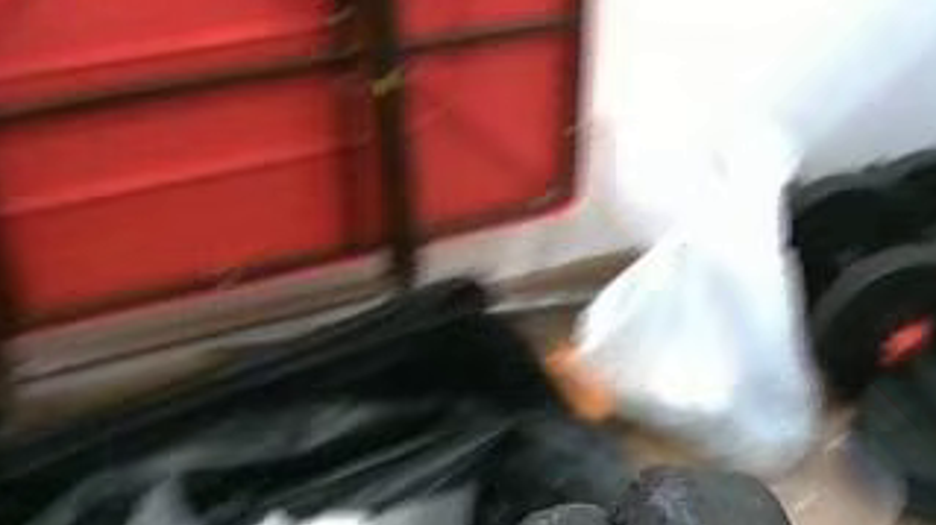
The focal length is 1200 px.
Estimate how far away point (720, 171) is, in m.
1.306
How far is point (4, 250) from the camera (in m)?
1.080
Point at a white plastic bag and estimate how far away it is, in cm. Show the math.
Location: (693, 335)
Edge pixels: (674, 146), (705, 450)
Size in the image = sqrt((705 - 674)**2 + (450 - 146)**2) = 306 px
Actual size ~ 33.0 cm
Depth = focal length * actual size / size in the image = 1200 * 33.0 / 306 = 129.4 cm
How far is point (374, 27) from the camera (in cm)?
107.3
